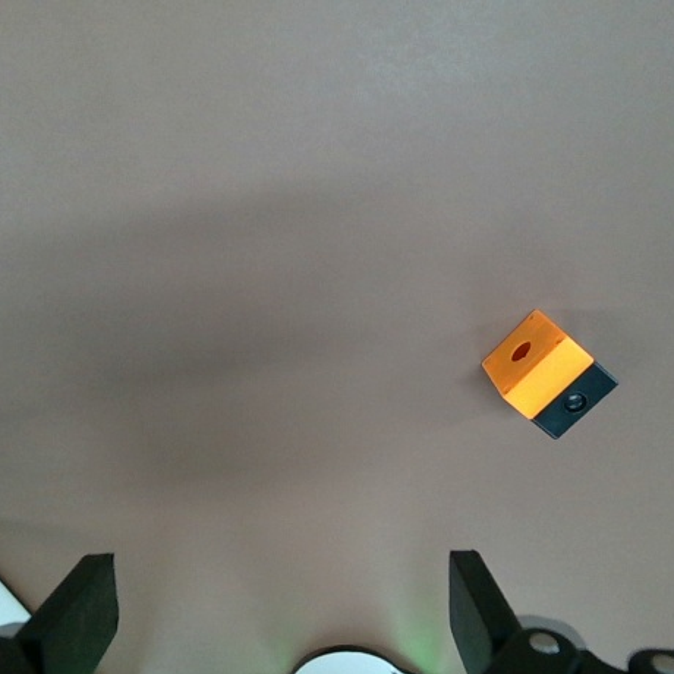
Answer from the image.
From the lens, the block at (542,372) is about 45.5 cm away.
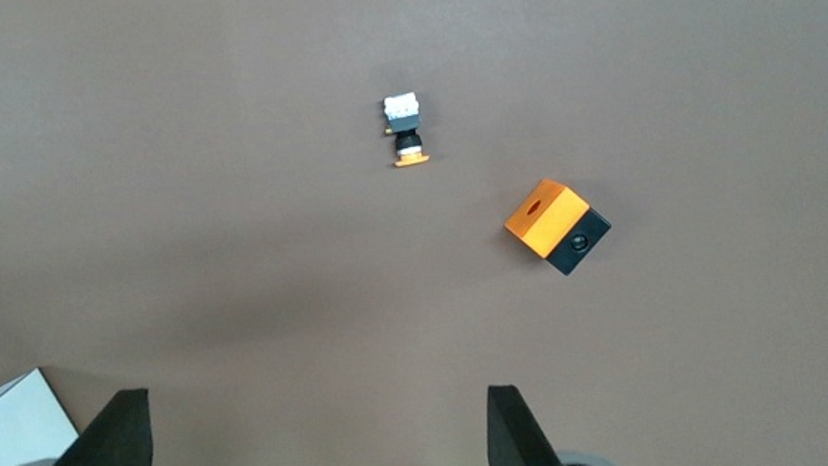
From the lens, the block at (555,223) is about 58.5 cm away.
